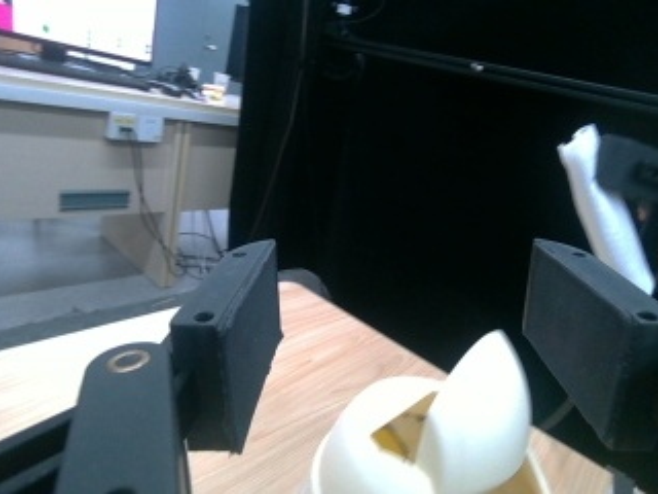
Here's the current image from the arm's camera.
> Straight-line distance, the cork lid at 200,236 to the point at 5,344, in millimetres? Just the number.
No cork lid in this image.
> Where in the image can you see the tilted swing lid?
473,422
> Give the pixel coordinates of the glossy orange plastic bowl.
Not found.
